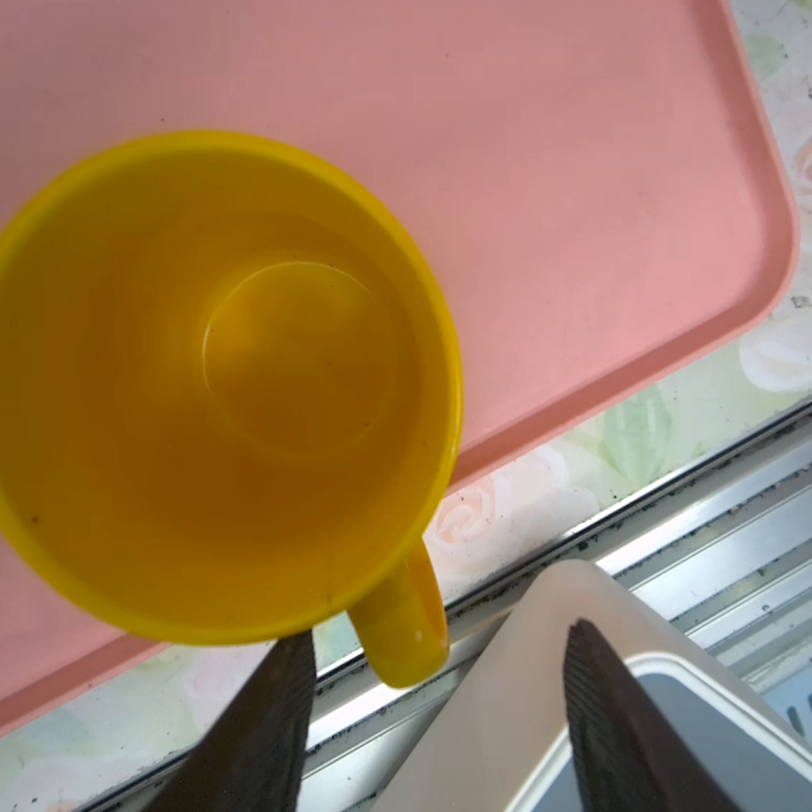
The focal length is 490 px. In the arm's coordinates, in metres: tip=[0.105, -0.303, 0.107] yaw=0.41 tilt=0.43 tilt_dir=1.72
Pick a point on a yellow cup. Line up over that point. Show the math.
Yellow cup: pixel (207, 359)
Going straight down, the gripper lands at: (430, 620)
Offset right in the image: about -0.069 m
Offset up in the image: about 0.053 m
Image right, in the arm's axes = (cos(yaw), sin(yaw)) = (cos(0.41), sin(0.41)) = (0.917, 0.399)
Image up, in the arm's axes = (-sin(yaw), cos(yaw)) = (-0.399, 0.917)
Move = offset right * image right + offset up * image up = -0.069 * (0.917, 0.399) + 0.053 * (-0.399, 0.917) = (-0.084, 0.021) m
Goal = tip + move = (0.105, -0.303) + (-0.084, 0.021) = (0.021, -0.282) m
Distance to move = sqrt((-0.084)^2 + 0.021^2) = 0.087 m
Lined up to begin with (within 0.02 m)? 0.087 >= 0.02, so no
